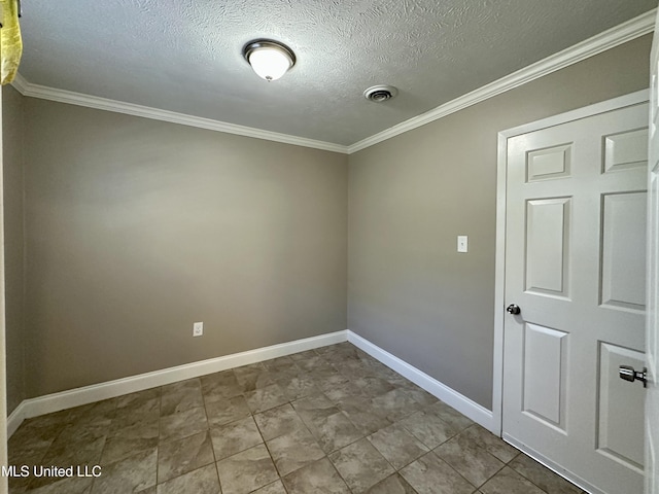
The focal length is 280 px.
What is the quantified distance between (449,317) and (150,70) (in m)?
2.71

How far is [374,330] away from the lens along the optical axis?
300 cm

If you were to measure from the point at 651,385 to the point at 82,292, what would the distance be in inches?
127

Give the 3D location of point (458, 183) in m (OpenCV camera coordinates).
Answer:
(0.98, -0.48, 2.14)

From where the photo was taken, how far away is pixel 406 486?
1.54 meters

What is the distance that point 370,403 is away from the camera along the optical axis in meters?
2.21

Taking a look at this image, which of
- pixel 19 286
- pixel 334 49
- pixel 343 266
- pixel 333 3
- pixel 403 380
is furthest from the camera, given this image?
pixel 343 266

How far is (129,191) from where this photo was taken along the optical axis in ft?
7.47

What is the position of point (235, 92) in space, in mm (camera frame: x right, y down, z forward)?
(-681, -1120, 2029)

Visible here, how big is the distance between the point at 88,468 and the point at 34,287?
129 centimetres

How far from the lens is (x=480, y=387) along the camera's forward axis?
201 centimetres

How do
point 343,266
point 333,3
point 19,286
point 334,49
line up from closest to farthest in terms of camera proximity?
point 333,3 < point 334,49 < point 19,286 < point 343,266

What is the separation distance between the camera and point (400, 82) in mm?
1898

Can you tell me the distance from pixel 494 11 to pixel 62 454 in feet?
11.0

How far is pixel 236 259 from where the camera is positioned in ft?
9.00

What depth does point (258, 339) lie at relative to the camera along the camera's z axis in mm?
2873

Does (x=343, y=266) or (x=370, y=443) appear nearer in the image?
(x=370, y=443)

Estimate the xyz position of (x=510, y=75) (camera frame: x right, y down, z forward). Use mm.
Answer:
(1141, -1083, 1773)

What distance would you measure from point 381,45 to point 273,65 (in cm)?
61

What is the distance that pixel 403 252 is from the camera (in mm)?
2633

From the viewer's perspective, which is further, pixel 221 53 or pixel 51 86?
pixel 51 86

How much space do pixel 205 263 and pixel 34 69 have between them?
66.2 inches

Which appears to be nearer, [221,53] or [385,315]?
[221,53]
